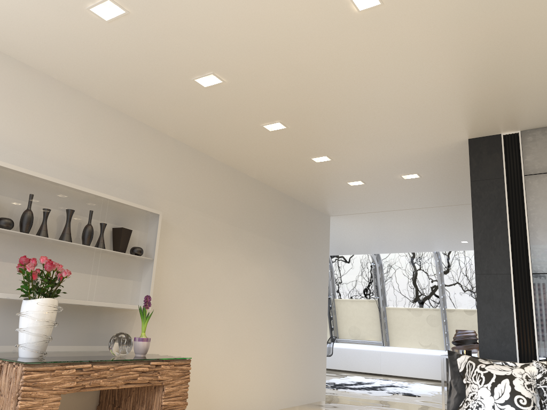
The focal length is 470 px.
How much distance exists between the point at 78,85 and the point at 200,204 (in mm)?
1818

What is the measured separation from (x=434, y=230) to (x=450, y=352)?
16.5 ft

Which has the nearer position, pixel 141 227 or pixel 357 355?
pixel 141 227

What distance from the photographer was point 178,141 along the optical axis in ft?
16.6

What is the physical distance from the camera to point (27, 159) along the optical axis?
3.63 m

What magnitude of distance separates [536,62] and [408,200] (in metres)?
3.66

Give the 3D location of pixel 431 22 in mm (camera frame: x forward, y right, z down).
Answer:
(2927, 975, -1127)

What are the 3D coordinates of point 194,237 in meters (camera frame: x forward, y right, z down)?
(5.12, -0.86, 0.35)

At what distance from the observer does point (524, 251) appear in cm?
410

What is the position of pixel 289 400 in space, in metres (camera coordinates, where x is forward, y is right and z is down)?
(6.42, 0.22, 2.65)

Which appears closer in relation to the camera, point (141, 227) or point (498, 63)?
point (498, 63)

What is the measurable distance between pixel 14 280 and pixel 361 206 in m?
5.08

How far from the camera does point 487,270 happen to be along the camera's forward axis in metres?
4.21

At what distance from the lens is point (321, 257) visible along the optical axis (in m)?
7.59

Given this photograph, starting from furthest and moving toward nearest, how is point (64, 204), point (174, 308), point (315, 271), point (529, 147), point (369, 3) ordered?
point (315, 271) > point (174, 308) > point (529, 147) > point (64, 204) > point (369, 3)

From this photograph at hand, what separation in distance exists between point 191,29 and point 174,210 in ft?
7.22

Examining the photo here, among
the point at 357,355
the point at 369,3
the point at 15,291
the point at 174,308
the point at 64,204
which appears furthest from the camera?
the point at 357,355

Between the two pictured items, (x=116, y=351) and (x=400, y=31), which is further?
(x=116, y=351)

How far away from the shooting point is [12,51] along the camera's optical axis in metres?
3.52

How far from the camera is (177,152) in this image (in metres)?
5.02

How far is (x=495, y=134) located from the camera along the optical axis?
14.6 feet

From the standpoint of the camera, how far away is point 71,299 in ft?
12.0

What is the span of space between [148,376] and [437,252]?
9.57 metres
